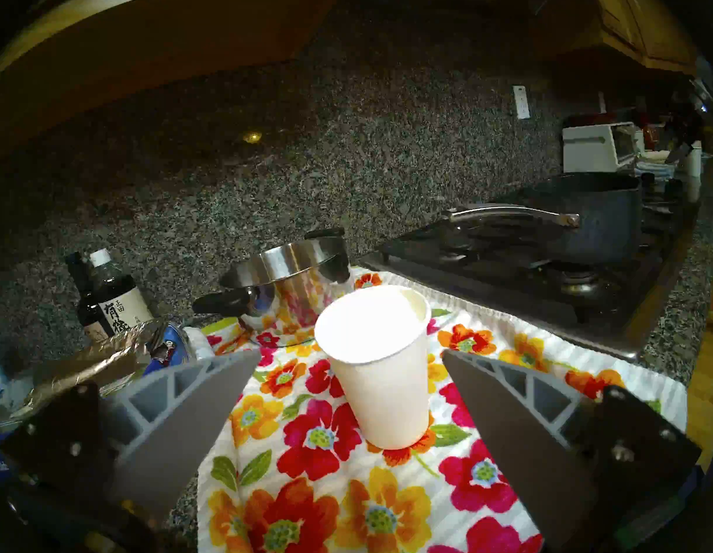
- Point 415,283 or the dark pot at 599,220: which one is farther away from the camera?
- Point 415,283
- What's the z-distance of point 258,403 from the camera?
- Approximately 29.0 cm
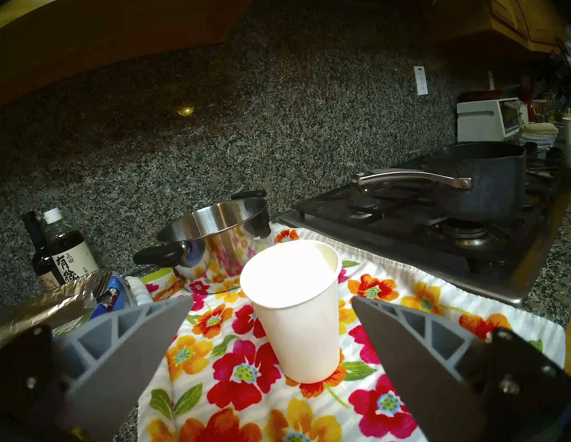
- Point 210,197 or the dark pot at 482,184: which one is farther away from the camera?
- Point 210,197
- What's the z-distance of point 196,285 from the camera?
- Approximately 36.0 cm
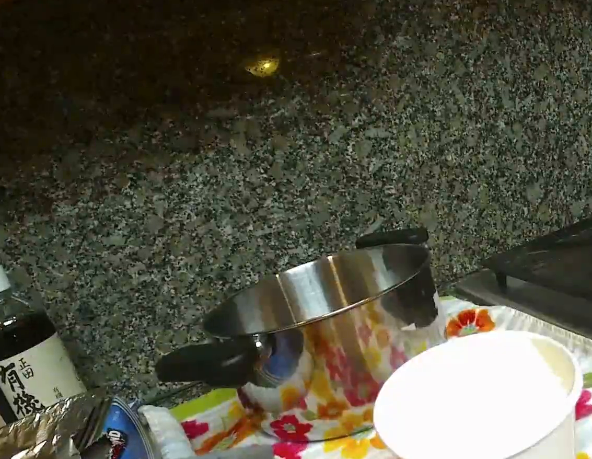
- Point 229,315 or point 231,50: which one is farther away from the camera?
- Point 231,50
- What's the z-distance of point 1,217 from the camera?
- Approximately 56.9 cm
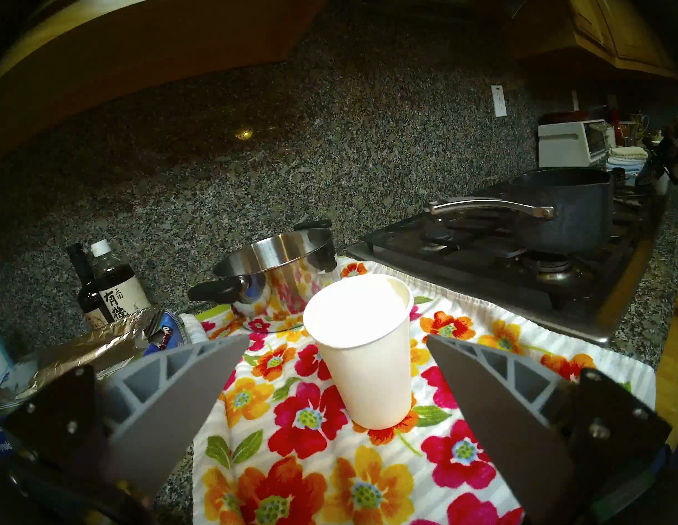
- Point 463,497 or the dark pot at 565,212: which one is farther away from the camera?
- The dark pot at 565,212
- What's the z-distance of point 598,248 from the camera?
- Approximately 30.4 cm
